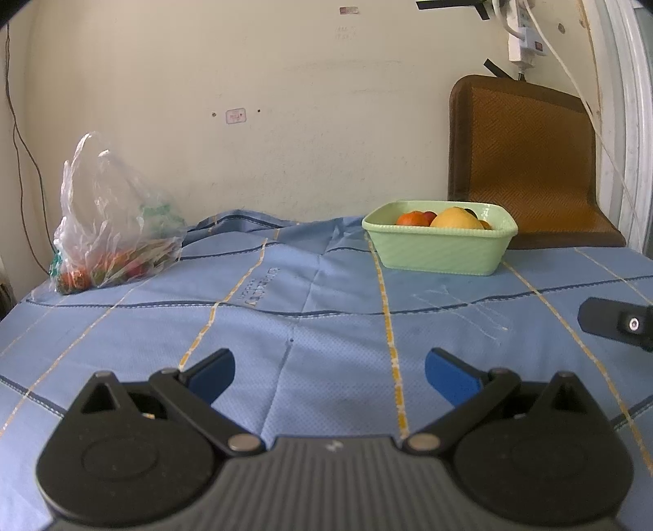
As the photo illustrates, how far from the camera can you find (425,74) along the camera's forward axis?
0.394 m

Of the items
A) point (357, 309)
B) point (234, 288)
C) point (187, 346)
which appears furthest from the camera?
point (234, 288)

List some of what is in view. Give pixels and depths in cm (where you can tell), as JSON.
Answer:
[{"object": "blue cloth", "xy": [318, 310], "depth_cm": 26.2}, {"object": "large yellow fruit", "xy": [457, 219], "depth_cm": 29.3}, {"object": "green basket", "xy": [438, 249], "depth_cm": 29.4}, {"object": "clear bag", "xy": [110, 220]}]

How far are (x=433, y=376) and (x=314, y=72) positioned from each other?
46.0cm

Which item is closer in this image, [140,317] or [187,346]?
[187,346]

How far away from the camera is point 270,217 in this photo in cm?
49.4

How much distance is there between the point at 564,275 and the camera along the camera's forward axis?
277 mm

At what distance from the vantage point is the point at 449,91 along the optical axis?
40.5 centimetres

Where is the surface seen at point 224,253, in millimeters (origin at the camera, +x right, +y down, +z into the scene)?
(-160, -41, 427)

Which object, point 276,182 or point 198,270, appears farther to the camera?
point 276,182

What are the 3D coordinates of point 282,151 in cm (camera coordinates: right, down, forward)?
(-8.2, -20.6, 45.2)

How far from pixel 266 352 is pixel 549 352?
0.682 feet

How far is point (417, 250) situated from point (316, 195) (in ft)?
0.790

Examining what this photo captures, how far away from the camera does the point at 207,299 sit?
0.296 m

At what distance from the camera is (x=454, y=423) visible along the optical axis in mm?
61

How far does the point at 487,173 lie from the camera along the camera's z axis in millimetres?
445

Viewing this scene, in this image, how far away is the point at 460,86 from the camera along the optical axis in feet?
1.247

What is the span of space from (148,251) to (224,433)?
0.418 meters
